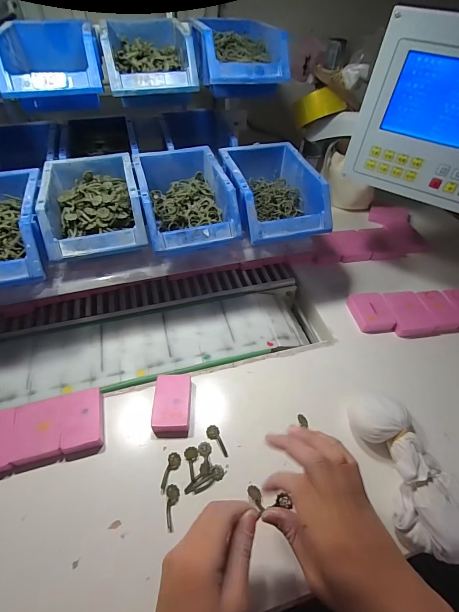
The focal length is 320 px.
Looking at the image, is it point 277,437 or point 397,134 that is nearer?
point 277,437

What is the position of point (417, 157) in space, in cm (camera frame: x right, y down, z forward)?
(24.4, -19.2, 40.8)

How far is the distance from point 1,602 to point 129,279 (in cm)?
35.1

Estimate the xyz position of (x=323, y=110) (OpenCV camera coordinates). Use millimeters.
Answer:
(174, -363, 585)

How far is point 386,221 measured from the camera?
0.687 meters

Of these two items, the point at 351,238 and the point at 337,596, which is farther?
the point at 351,238

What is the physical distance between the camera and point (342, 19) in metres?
0.914

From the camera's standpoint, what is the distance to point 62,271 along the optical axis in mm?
421

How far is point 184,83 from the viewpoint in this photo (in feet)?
1.463

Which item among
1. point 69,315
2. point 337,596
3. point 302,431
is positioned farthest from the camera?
point 69,315

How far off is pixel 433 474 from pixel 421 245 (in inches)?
17.67

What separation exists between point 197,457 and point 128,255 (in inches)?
10.92

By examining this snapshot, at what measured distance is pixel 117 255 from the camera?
1.426 ft

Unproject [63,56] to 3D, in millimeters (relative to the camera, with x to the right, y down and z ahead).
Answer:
(-259, -390, 493)

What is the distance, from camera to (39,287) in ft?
1.324

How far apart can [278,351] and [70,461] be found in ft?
0.981

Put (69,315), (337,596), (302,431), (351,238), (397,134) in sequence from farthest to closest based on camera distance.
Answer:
(351,238) > (69,315) > (397,134) > (302,431) > (337,596)

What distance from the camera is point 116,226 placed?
1.416 feet

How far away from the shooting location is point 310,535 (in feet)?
0.764

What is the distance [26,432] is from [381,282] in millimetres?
588

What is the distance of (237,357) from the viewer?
457mm

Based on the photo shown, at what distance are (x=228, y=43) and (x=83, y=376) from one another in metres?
0.541

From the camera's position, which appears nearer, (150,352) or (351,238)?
(150,352)
